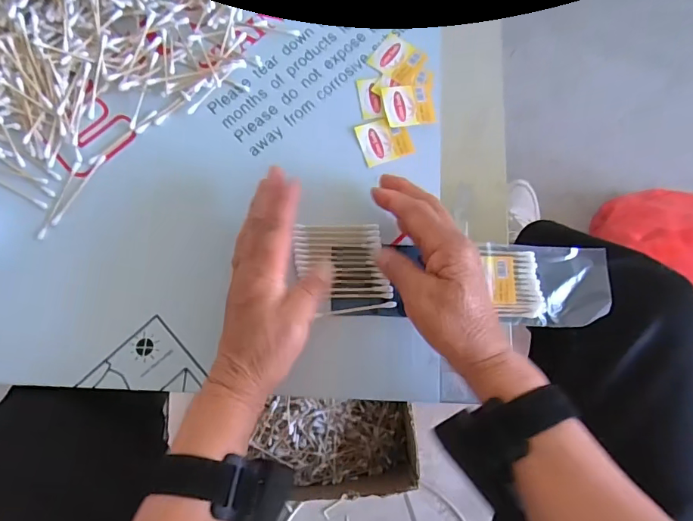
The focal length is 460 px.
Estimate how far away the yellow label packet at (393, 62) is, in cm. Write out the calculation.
Edge pixels: (377, 47), (416, 75)
Actual size ≈ 4.5 cm
Size in the image = √((416 − 377)² + (75 − 47)²) = 48 px
Depth = focal length × actual size / size in the image = 460 × 4.5 / 48 = 43.1 cm
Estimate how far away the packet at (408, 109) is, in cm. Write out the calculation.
Edge pixels: (382, 106), (434, 106)
Actual size ≈ 4.7 cm
Size in the image = 434 − 382 = 52 px
Depth = focal length × actual size / size in the image = 460 × 4.7 / 52 = 41.6 cm
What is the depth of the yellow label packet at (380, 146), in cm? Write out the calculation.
Edge pixels: (360, 148), (408, 132)
Actual size ≈ 4.5 cm
Size in the image = √((408 − 360)² + (148 − 132)²) = 51 px
Depth = focal length × actual size / size in the image = 460 × 4.5 / 51 = 40.6 cm
